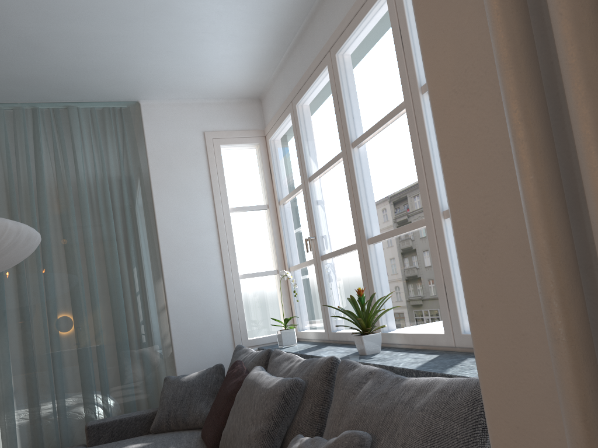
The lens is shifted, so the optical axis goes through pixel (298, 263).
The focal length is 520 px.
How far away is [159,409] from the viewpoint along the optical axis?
128 inches

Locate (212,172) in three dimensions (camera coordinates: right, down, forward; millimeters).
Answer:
(-668, -702, 4005)

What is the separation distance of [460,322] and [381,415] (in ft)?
2.72

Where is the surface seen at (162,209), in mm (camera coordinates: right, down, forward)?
(-1019, -402, 3860)

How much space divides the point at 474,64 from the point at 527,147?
133 millimetres

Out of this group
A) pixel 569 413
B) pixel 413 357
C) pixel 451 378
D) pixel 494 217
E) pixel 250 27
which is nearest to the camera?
pixel 569 413

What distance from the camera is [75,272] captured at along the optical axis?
361cm

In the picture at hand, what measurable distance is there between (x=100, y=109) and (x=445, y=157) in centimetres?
379

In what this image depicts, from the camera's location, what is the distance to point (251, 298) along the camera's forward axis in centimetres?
3134

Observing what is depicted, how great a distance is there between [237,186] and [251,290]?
641cm

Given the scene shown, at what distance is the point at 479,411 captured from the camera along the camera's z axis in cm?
109

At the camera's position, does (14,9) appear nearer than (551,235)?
No

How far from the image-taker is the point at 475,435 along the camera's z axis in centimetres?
109

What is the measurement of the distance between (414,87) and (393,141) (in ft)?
80.2

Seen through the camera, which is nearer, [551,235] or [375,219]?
[551,235]

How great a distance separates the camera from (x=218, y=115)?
13.4ft

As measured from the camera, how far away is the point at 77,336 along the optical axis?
3568mm

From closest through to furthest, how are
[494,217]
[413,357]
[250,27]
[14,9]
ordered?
[494,217], [413,357], [14,9], [250,27]

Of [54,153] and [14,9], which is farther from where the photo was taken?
[54,153]

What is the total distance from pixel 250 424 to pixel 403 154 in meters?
24.9

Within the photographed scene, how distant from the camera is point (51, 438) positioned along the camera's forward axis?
344cm

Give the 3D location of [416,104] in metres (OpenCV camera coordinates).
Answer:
(0.50, -0.67, 2.17)

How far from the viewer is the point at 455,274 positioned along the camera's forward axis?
17668mm
